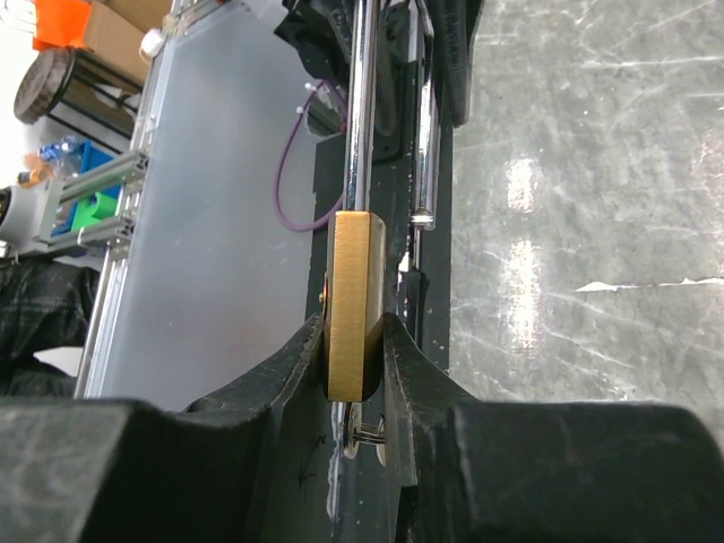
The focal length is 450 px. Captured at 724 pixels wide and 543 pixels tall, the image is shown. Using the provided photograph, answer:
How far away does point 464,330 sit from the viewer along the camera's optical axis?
370 mm

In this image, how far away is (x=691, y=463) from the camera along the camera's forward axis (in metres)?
0.033

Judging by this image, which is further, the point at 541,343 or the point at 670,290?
the point at 541,343

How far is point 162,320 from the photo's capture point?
60.3cm

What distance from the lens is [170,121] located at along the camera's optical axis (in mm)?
746

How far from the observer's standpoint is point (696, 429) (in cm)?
3.5

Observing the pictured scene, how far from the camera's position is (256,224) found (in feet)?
1.797

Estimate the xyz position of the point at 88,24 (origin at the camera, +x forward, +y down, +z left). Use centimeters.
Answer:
(187.6, -104.3, 119.9)

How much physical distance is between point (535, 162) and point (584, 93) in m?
0.069

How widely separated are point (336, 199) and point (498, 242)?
0.188 metres

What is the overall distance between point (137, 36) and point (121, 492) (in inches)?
101.42

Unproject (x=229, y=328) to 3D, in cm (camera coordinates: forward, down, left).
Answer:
(52.3, 7.0, 16.6)

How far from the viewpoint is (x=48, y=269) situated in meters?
0.822

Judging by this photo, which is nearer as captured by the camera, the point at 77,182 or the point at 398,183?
the point at 398,183

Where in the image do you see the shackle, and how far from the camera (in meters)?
(363,113), 0.120 meters

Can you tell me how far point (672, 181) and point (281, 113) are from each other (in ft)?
1.472

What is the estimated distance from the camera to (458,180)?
0.413 m
